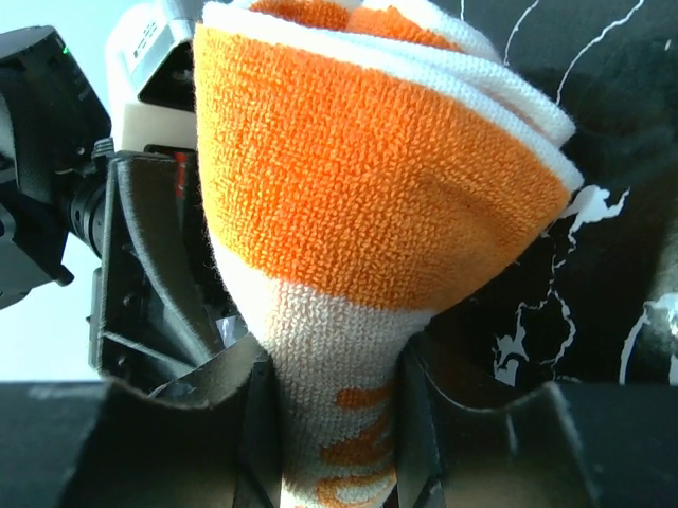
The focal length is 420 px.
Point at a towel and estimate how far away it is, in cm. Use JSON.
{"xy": [382, 166], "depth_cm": 7.5}
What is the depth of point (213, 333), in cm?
16.7
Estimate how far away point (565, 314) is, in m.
0.11
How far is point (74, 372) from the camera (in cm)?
70.9
